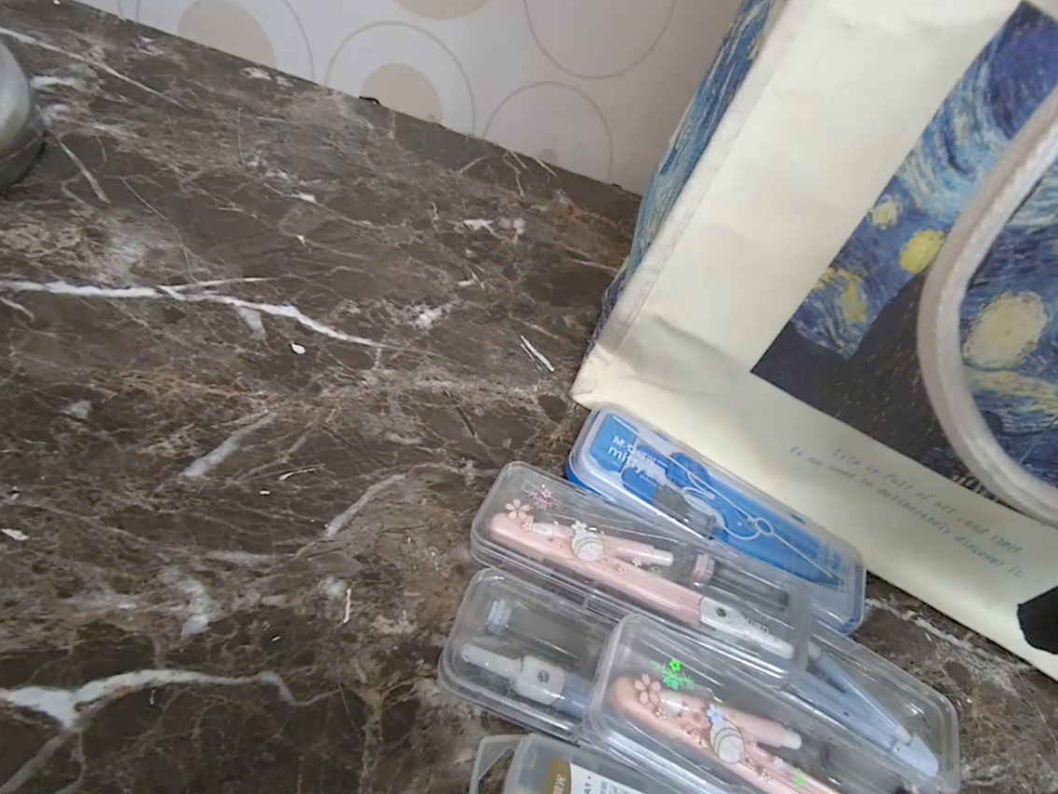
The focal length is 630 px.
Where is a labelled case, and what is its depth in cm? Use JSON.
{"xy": [646, 472], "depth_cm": 29.7}
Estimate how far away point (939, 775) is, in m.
0.27
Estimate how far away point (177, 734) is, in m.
0.19
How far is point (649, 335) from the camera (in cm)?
29.1
